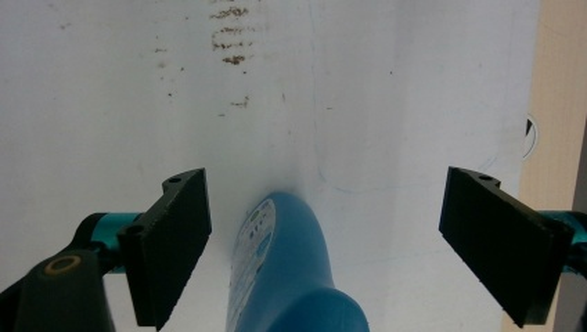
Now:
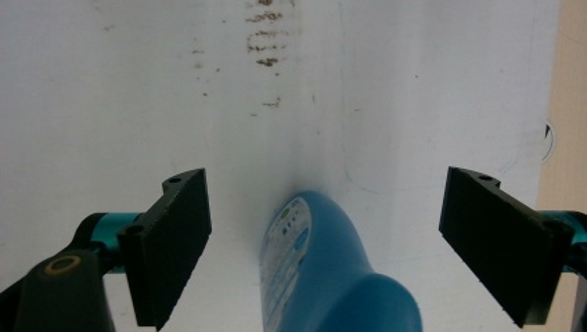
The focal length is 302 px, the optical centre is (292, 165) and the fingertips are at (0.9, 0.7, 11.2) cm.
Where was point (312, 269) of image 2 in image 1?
[266, 279]
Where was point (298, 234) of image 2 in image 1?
[261, 239]
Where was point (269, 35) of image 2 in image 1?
[234, 31]
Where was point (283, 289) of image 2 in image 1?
[242, 297]
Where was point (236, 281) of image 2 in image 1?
[208, 283]
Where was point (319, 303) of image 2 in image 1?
[265, 317]
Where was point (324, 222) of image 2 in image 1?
[287, 227]
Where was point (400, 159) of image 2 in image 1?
[376, 158]
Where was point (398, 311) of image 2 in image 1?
[341, 327]
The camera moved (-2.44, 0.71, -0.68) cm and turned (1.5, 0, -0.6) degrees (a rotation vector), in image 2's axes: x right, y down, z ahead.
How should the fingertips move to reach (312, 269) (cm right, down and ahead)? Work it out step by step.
In image 1: (266, 279)
Lens distortion: small
Without the rotation = (266, 279) rotated by (-1.5, 0, 0.6) degrees = (264, 288)
Shift in x = 264 - 312 = -48 px
Pixels from centre = 264 - 292 = -28 px
Depth = (focal length * move right - pixels from centre * move ahead) / shift = (302 * (-2.44) - (-28) * (-0.68)) / (-48) = (-736.88 - 19.04) / (-48) = -755.92 / (-48) = 15.7 cm
Right of the camera = (x - centre x) * depth / focal length = (312 - 292) * 15.7 / 302 = 1.0 cm
Down from the camera = (y - centre y) * depth / focal length = (269 - 165) * 15.7 / 302 = 5.4 cm
Offset = (right, down, depth) - fingertips = (1.0, 5.4, 15.7) - (0.9, 0.7, 11.2) = (0.1, 4.7, 4.5) cm
Between the fingers? no
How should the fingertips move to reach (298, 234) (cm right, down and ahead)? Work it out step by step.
In image 1: (261, 239)
Lens distortion: small
Without the rotation = (261, 239) rotated by (-1.5, 0, 0.6) degrees = (260, 247)
Shift in x = 260 - 298 = -38 px
Pixels from centre = 260 - 292 = -32 px
Depth = (focal length * move right - pixels from centre * move ahead) / shift = (302 * (-2.44) - (-32) * (-0.68)) / (-38) = (-736.88 - 21.76) / (-38) = -758.64 / (-38) = 20.0 cm
Right of the camera = (x - centre x) * depth / focal length = (298 - 292) * 20.0 / 302 = 0.4 cm
Down from the camera = (y - centre y) * depth / focal length = (234 - 165) * 20.0 / 302 = 4.6 cm
Offset = (right, down, depth) - fingertips = (0.4, 4.6, 20.0) - (0.9, 0.7, 11.2) = (-0.5, 3.9, 8.8) cm
Between the fingers? no
